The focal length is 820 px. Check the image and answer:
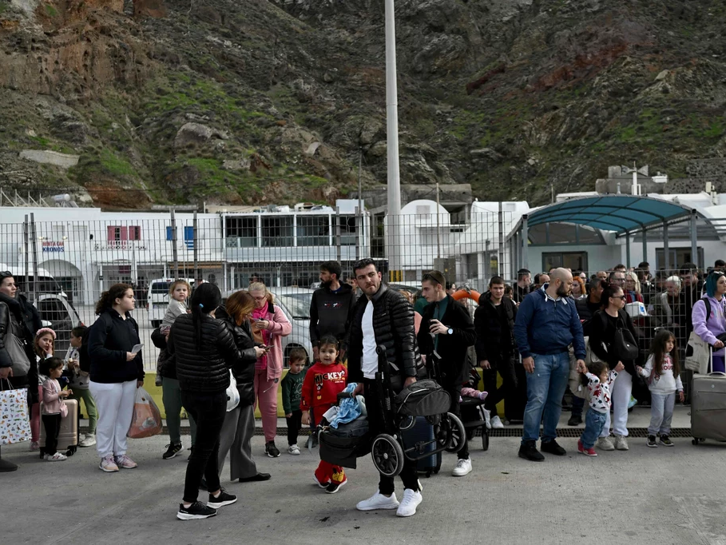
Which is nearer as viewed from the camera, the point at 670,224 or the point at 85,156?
the point at 670,224

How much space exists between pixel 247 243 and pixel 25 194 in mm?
61743

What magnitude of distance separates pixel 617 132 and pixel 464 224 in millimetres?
69751

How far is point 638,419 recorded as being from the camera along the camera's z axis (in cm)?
920

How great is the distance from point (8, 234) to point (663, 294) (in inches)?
342

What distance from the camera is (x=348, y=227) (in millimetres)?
10723

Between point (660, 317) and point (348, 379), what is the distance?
18.3ft

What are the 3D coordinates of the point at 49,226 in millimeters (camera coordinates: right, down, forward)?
(-4426, -648, 11615)

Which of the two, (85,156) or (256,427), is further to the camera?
(85,156)

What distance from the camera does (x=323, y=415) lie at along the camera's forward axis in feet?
21.1

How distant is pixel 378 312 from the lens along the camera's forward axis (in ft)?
19.8

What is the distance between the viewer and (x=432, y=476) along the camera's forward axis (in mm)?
7007

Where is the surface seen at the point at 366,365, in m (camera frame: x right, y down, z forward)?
(0.03, 0.69, 6.08)

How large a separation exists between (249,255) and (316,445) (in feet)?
13.4

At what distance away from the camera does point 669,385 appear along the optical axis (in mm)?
7994

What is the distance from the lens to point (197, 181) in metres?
73.0

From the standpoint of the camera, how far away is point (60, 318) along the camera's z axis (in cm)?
1142

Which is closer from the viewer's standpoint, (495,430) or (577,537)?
(577,537)

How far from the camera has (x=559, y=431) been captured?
8750mm

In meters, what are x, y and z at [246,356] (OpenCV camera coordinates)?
(-0.88, 0.63, 6.18)

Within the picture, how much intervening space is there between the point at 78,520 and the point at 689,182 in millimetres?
49357

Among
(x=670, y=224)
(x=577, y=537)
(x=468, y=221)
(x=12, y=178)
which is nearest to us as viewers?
(x=577, y=537)

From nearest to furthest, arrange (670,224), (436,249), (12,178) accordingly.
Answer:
(436,249) → (670,224) → (12,178)
